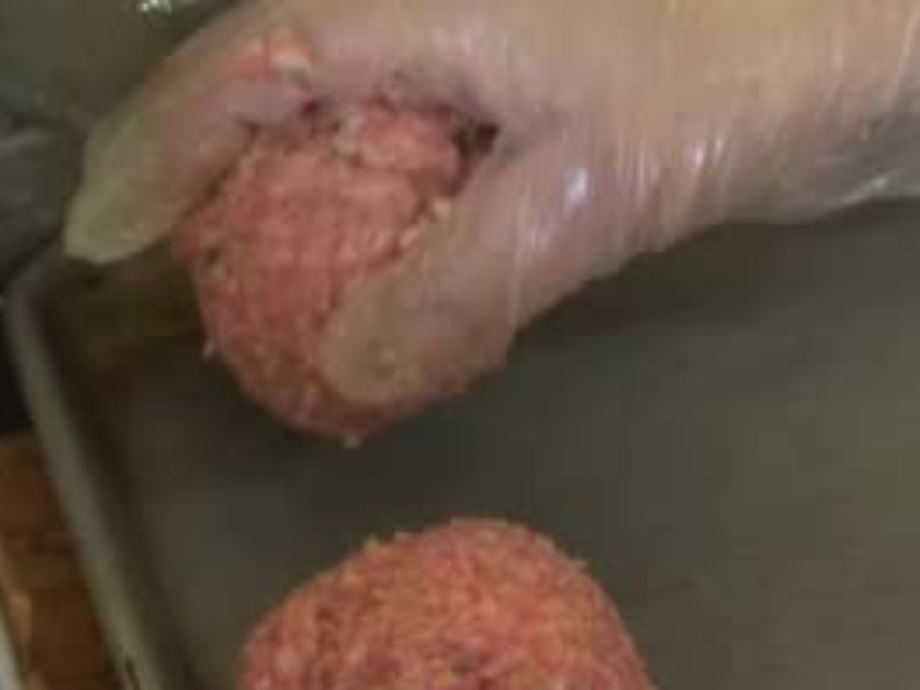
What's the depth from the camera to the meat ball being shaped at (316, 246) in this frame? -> 74 centimeters.
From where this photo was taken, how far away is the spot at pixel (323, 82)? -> 74 centimeters.
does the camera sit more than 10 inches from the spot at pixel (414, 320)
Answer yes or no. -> Yes.
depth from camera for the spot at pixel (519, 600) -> 72 centimeters.
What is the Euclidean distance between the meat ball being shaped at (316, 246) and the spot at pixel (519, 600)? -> 9 centimeters.
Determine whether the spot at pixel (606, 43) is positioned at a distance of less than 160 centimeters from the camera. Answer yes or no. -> Yes.
